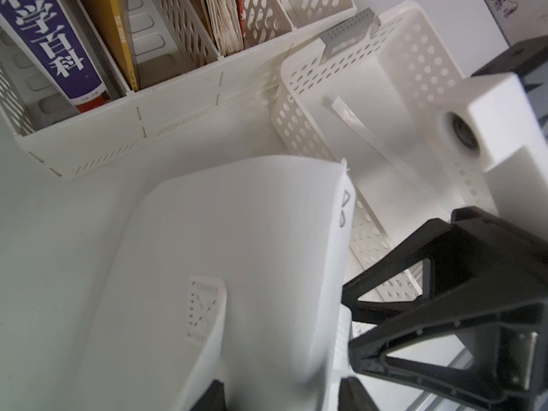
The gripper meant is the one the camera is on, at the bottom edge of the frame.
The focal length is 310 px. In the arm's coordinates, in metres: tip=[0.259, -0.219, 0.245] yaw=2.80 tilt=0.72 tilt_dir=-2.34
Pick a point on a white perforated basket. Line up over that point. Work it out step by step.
White perforated basket: pixel (412, 40)
Where the gripper would land: (285, 392)
Offset right in the picture ≈ 0.228 m
Offset up in the picture ≈ 0.301 m
Picture right, in the arm's axes = (cos(yaw), sin(yaw)) = (cos(2.80), sin(2.80)) = (-0.942, 0.335)
Picture up, in the arm's axes = (-sin(yaw), cos(yaw)) = (-0.335, -0.942)
Move = offset right · picture right + offset up · picture up = 0.228 · (-0.942, 0.335) + 0.301 · (-0.335, -0.942) = (-0.316, -0.207) m
New position = tip + move = (0.259, -0.219) + (-0.316, -0.207) = (-0.057, -0.426) m
Length of the move = √((-0.316)² + (-0.207)²) = 0.378 m
Lined up before moving (within 0.02 m)? 0.378 ≥ 0.02, so no
